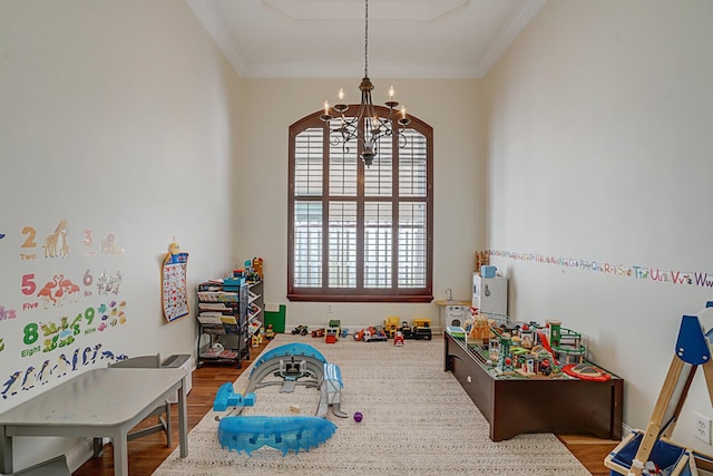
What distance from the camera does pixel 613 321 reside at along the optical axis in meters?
2.54

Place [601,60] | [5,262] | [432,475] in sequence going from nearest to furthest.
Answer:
[5,262] < [432,475] < [601,60]

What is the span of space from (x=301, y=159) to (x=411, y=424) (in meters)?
3.69

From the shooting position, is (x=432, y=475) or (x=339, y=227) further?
(x=339, y=227)

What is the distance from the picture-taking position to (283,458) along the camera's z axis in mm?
2234

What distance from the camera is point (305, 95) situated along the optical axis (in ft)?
17.3

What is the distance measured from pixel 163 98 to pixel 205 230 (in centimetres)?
140

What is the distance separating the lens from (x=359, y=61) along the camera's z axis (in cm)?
509

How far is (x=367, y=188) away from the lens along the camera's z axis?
5.33 metres

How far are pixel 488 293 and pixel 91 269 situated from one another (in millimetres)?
3671

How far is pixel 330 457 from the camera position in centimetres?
225

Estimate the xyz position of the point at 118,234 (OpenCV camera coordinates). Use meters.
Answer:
(-1.51, -0.02, 2.53)

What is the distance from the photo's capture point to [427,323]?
197 inches

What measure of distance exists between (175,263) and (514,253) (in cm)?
330

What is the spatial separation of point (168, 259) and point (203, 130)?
144cm

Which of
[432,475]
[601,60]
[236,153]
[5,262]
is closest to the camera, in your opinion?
[5,262]

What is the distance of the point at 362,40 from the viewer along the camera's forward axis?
455 cm

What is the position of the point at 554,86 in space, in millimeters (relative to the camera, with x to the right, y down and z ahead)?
(1659, -1271, 3348)

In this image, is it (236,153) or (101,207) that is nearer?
(101,207)

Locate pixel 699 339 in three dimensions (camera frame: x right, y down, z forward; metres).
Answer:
(1.36, 0.40, 1.58)

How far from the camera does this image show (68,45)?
2057 millimetres

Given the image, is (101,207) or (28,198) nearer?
(28,198)

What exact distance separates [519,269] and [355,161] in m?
2.48
